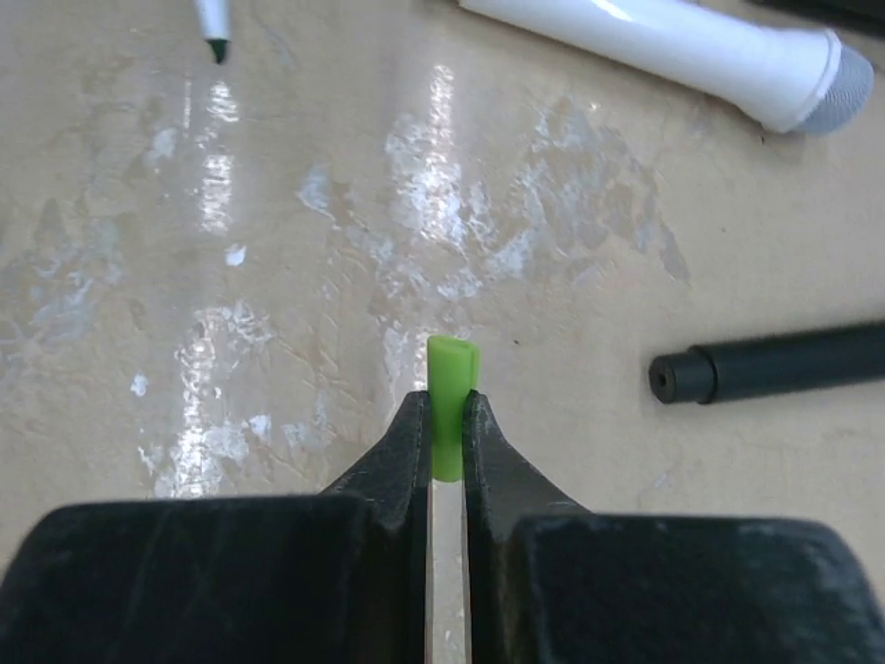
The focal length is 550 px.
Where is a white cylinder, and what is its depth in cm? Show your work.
Position in the image: (776, 75)
Edges: (499, 20), (829, 86)
Apparent size = sqrt((829 - 499)^2 + (86 - 20)^2) = 337 px
Real size: about 16.5 cm
Distance = focal length * real size / apparent size = 550 * 16.5 / 337 = 26.9 cm
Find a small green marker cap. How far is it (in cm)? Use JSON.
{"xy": [452, 358], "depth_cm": 13.8}
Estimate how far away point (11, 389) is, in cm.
22.5
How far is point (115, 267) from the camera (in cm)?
23.5
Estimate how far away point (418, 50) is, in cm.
26.9
